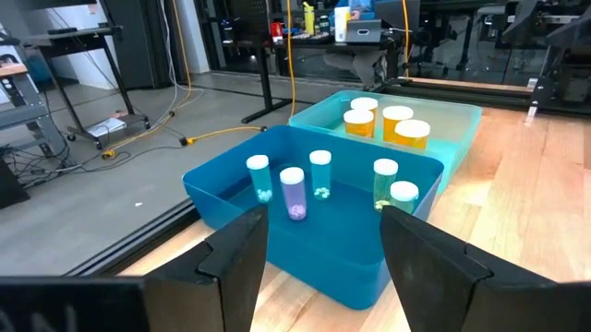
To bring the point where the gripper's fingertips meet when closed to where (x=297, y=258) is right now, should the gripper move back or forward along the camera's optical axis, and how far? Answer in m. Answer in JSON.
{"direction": "forward", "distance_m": 0.162}

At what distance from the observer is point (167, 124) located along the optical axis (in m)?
3.328

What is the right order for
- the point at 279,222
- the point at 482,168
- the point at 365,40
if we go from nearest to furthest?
the point at 279,222 → the point at 482,168 → the point at 365,40

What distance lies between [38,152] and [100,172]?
959 millimetres

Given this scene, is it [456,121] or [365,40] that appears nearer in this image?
[456,121]

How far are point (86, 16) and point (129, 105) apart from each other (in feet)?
3.017

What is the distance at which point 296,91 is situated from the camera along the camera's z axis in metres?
3.914

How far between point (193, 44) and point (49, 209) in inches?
154.50

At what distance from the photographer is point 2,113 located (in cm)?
217.9

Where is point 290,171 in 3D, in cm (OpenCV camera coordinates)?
(-1.0, 0.2, 35.2)

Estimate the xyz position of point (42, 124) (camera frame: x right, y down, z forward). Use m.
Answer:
(-2.200, -0.380, 2.536)

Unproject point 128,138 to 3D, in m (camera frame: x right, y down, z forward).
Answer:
(-1.743, -0.313, 3.052)

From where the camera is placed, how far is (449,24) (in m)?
3.270

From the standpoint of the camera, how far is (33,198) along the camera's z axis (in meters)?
2.219

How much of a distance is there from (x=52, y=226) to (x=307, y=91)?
2.941 metres

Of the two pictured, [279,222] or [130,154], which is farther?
[130,154]

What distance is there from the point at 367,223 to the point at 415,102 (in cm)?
27.3

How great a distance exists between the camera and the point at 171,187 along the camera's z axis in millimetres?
2155

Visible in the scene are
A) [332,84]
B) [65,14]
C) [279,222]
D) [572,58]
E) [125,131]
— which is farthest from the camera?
[332,84]

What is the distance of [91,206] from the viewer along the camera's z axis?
2056 mm

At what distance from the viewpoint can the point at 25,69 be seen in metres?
2.269

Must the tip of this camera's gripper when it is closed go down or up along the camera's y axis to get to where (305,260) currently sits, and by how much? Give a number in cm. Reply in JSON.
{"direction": "down", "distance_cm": 6.2}

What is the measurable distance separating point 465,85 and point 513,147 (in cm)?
30.8

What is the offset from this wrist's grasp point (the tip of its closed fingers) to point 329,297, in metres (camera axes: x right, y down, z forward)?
(0.018, 0.100, 0.167)

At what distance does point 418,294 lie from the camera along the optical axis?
0.256 feet

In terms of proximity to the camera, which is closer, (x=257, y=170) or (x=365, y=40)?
(x=257, y=170)

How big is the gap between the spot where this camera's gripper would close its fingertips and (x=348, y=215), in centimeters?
26.9
